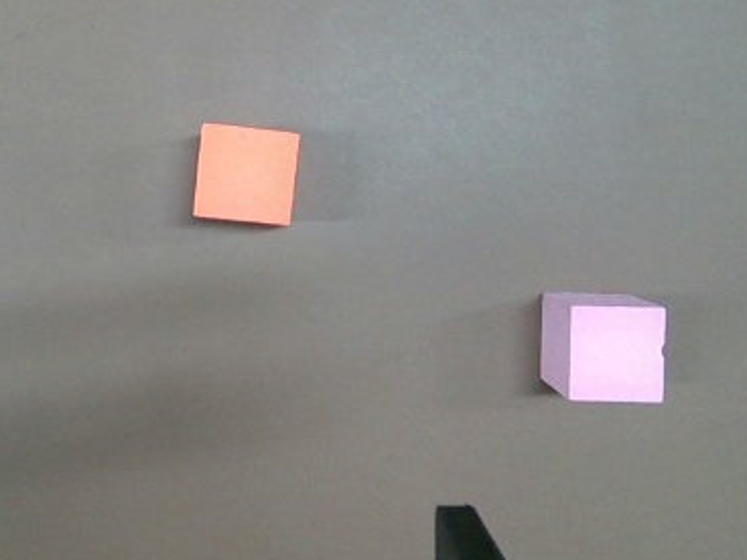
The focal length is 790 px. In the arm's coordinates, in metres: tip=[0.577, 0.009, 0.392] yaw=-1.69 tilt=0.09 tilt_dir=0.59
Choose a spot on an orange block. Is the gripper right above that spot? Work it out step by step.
Orange block: at (246, 173)
Going straight down, the gripper lands at: (270, 288)
Error right in the image: about -0.012 m
Error up in the image: about 0.081 m
Image right, in the arm's axes = (cos(yaw), sin(yaw)) = (cos(-1.69), sin(-1.69)) = (-0.119, -0.993)
Image up, in the arm's axes = (-sin(yaw), cos(yaw)) = (0.993, -0.119)
Move = error right * image right + error up * image up = -0.012 * (-0.119, -0.993) + 0.081 * (0.993, -0.119) = (0.082, 0.002) m
New position = tip + move = (0.577, 0.009) + (0.082, 0.002) = (0.659, 0.011) m
Distance to move = sqrt(0.082^2 + 0.002^2) = 0.082 m
Lined up (within 0.02 m)? 0.082 >= 0.02, so no
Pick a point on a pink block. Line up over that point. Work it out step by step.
Pink block: at (603, 339)
Going straight down, the gripper lands at: (270, 288)
Error right in the image: about 0.212 m
Error up in the image: about -0.028 m
Image right, in the arm's axes = (cos(yaw), sin(yaw)) = (cos(-1.69), sin(-1.69)) = (-0.119, -0.993)
Image up, in the arm's axes = (-sin(yaw), cos(yaw)) = (0.993, -0.119)
Move = error right * image right + error up * image up = 0.212 * (-0.119, -0.993) + (-0.028) * (0.993, -0.119) = (-0.053, -0.207) m
New position = tip + move = (0.577, 0.009) + (-0.053, -0.207) = (0.524, -0.198) m
Distance to move = sqrt((-0.053)^2 + (-0.207)^2) = 0.214 m
Already lined up (within 0.02 m)? 0.214 >= 0.02, so no
